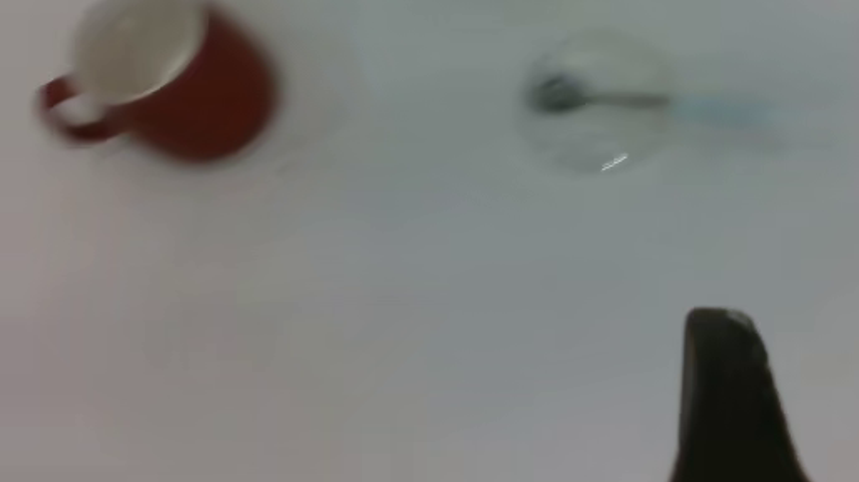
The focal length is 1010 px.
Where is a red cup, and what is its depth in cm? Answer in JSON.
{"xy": [179, 80], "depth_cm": 52.8}
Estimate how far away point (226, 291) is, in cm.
56.9
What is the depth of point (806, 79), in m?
0.553
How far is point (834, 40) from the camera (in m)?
0.560
